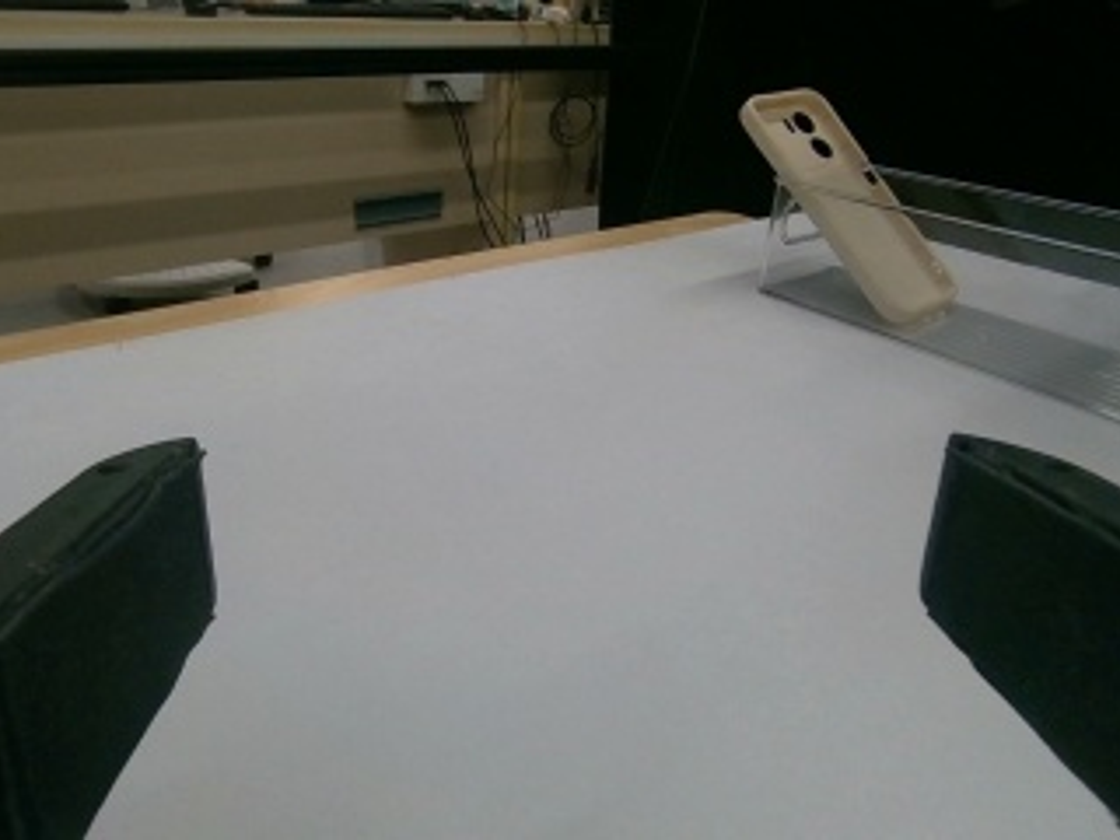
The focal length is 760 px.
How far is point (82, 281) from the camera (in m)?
1.36
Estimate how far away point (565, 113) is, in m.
1.75
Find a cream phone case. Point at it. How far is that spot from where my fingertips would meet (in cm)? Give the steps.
Where the fingertips would meet: at (549, 470), depth ≈ 11.4 cm
Cream phone case: at (796, 127), depth ≈ 49.6 cm
Forward = object depth − fingertip depth = 49.6 − 11.4 = 38.2 cm
Right of the fingertips ≈ 19.5 cm
Down from the fingertips ≈ -19.9 cm
Straight-line distance = √(forward² + right² + down²) = √(38.2² + 19.5² + (-19.9)²) = 47.3 cm
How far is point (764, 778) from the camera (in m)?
0.18
